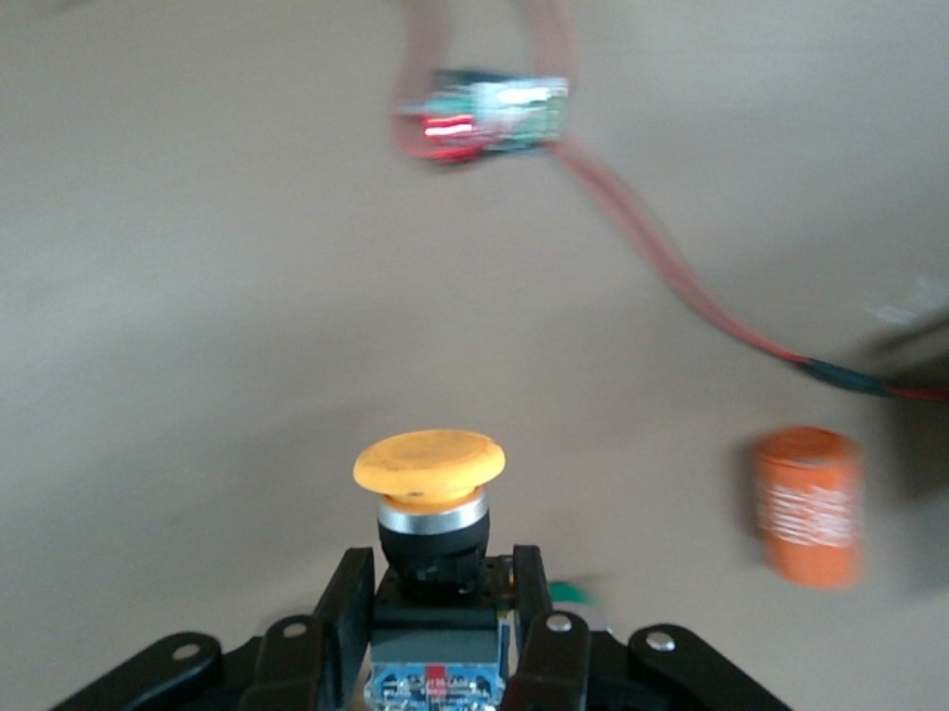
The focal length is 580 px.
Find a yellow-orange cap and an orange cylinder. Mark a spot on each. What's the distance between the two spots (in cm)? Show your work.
Yellow-orange cap: at (430, 467), depth ≈ 14.2 cm
Orange cylinder: at (808, 467), depth ≈ 29.9 cm
Gap across the image ≈ 18.7 cm
Depth gap = 29.9 - 14.2 = 15.7 cm
Total distance = sqrt(gap across the image^2 + depth gap^2) = sqrt(18.7^2 + 15.7^2) = 24.4 cm
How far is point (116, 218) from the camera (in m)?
0.278
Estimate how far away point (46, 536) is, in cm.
31.6
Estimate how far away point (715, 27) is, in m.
0.278
